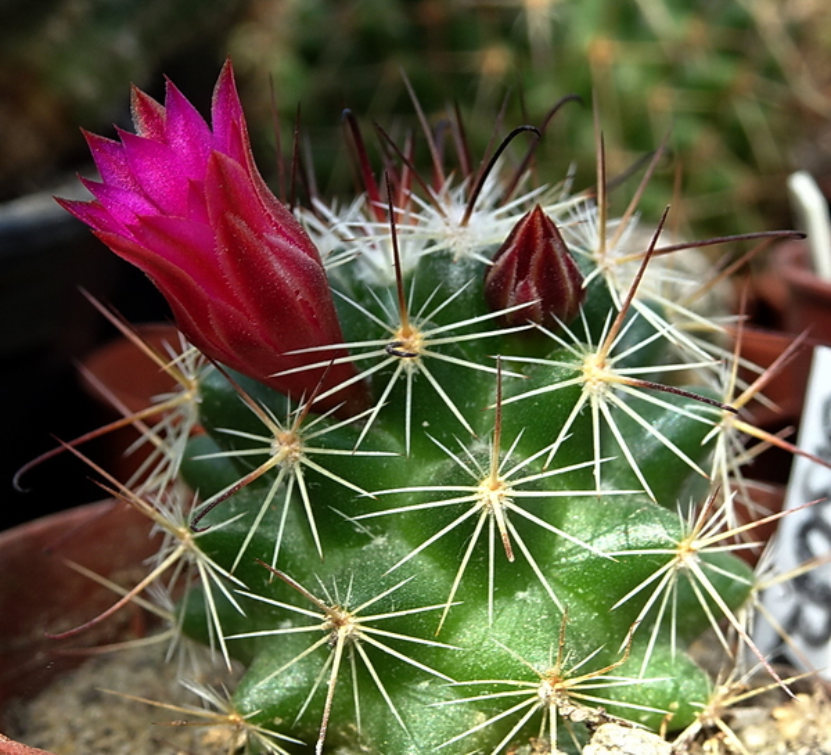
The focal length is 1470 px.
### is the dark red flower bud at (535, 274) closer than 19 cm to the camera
Yes

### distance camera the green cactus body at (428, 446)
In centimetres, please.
11.1 cm

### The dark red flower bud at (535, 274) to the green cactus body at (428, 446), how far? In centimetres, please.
1.5 cm

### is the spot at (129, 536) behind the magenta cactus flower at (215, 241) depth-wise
Yes

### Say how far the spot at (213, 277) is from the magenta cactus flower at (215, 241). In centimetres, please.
0.3 cm

